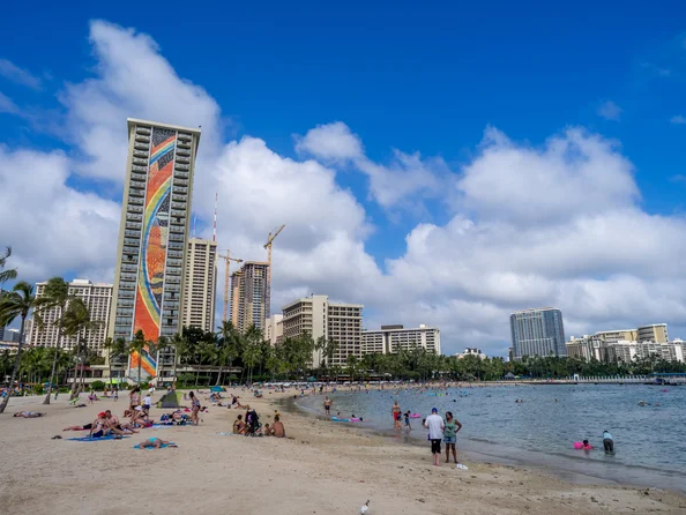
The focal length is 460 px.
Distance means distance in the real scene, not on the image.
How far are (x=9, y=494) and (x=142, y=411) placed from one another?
16.3 metres

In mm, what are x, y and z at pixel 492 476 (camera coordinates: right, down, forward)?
(5290, 7753, 16116)

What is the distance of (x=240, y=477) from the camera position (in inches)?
473

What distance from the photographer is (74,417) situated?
1137 inches

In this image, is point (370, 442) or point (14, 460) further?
point (370, 442)

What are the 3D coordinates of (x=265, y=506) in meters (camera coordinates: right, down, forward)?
(-1.58, 5.06, 9.24)

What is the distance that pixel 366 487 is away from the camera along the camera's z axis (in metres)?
12.2

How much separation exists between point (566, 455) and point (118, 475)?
20.8 meters

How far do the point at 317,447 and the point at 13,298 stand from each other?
25.4 metres

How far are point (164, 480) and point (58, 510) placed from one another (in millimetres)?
2936

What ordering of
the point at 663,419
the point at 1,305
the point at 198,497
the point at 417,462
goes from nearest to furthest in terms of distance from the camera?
1. the point at 198,497
2. the point at 417,462
3. the point at 1,305
4. the point at 663,419

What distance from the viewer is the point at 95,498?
9429 mm

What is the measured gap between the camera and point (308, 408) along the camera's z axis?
2212 inches

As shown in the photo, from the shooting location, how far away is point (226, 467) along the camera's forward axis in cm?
1346

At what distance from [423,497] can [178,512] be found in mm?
6230

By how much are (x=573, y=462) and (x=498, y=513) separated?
40.9 ft

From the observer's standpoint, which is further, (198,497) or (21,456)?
(21,456)

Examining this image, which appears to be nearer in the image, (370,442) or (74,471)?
(74,471)

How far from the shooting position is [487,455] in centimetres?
2233

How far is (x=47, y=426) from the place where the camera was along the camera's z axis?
75.0 feet

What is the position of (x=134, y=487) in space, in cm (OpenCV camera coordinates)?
(-474, 524, 1035)

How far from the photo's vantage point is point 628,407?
201ft

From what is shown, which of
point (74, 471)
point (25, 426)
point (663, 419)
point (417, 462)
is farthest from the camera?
point (663, 419)
